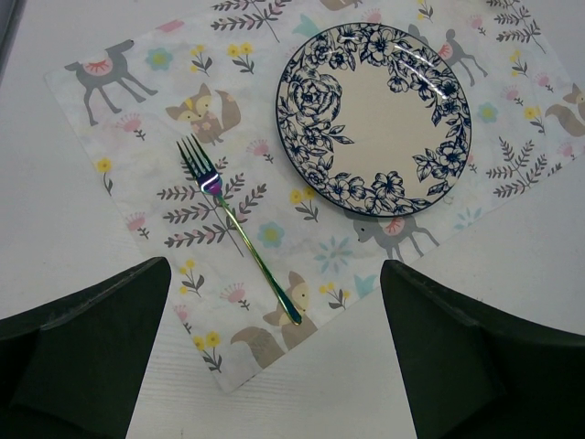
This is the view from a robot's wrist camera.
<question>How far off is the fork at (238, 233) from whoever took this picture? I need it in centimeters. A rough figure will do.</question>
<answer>35 cm.</answer>
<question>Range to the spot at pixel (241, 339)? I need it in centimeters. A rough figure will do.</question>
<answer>33 cm.</answer>
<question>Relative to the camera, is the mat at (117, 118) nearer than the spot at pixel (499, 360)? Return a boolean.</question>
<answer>False</answer>
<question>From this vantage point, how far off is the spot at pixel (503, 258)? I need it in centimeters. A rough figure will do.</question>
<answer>40 cm.</answer>
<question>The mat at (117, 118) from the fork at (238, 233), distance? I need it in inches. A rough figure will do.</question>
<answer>6 in.</answer>
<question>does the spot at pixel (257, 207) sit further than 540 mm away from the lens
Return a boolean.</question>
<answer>False</answer>
